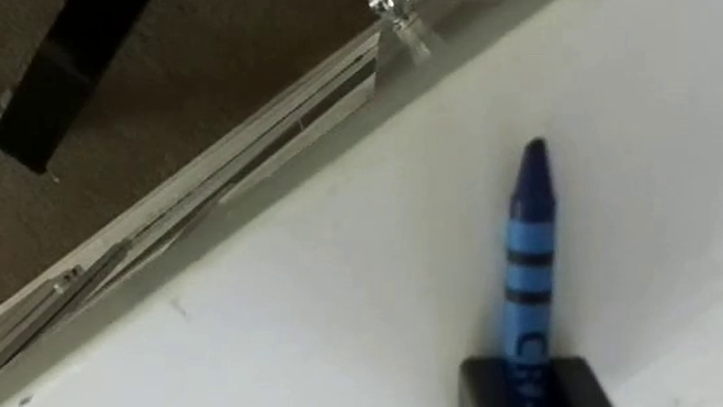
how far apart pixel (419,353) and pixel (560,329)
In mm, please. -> I'd say 26 mm.
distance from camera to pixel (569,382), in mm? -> Roughly 152 mm from the viewpoint.
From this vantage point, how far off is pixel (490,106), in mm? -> Somewhere near 166 mm.
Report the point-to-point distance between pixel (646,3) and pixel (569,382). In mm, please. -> 64 mm or so.
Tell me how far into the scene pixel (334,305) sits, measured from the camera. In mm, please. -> Looks like 173 mm.
